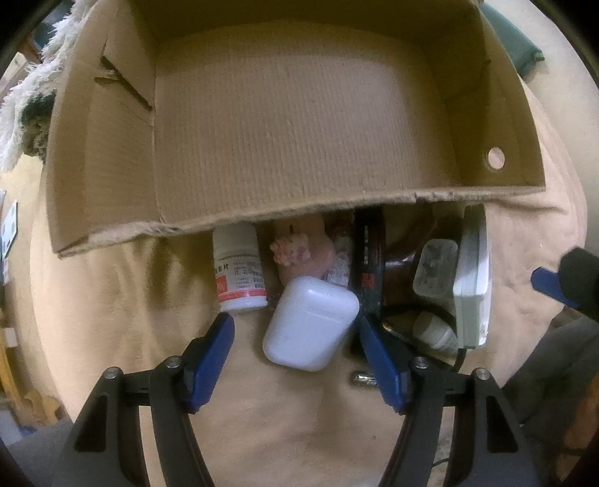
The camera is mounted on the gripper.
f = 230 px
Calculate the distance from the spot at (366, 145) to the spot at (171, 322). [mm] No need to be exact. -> ~186mm
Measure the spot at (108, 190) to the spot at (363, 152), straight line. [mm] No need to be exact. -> ~171mm
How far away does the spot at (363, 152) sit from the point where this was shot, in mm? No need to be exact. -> ~157mm
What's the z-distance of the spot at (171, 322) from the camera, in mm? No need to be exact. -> ~128mm
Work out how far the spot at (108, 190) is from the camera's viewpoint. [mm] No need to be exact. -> ~91mm
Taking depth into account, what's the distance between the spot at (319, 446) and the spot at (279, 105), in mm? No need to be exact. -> ~252mm
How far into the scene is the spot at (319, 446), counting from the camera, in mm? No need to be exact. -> ~124mm
